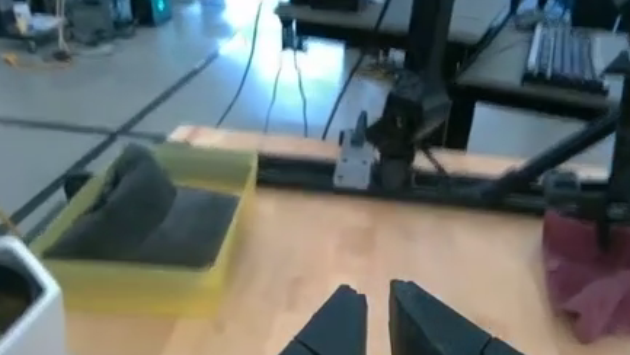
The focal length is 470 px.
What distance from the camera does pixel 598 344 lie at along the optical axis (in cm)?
45.1

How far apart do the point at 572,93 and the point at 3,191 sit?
2404mm

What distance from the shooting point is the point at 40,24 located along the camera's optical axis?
4268 mm

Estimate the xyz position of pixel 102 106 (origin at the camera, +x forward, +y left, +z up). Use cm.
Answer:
(314.1, 138.3, 45.5)

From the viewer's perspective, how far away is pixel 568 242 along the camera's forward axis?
54.8 cm

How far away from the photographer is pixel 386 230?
61.0cm

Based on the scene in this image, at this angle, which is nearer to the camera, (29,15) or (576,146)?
(576,146)

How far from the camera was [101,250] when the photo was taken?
1.504 feet

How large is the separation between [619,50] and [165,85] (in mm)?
3037

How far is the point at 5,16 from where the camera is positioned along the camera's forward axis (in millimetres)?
4365

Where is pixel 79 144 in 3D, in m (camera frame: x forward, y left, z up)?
(2.687, 1.319, 0.179)

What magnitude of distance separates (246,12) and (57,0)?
1.81 meters

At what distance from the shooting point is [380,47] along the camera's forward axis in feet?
3.37

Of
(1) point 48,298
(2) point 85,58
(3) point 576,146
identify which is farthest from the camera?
(2) point 85,58

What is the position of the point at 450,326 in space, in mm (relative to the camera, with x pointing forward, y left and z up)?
(77, -23, -25)

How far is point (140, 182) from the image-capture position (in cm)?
50.0

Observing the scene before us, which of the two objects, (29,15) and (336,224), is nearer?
(336,224)

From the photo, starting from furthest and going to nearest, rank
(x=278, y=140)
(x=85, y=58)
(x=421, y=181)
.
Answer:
(x=85, y=58), (x=278, y=140), (x=421, y=181)

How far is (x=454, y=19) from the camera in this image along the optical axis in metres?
1.08

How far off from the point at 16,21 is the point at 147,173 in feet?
15.40

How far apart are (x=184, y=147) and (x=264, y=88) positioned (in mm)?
2857

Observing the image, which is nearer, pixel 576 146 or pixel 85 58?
pixel 576 146

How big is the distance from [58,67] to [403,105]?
3.90 meters
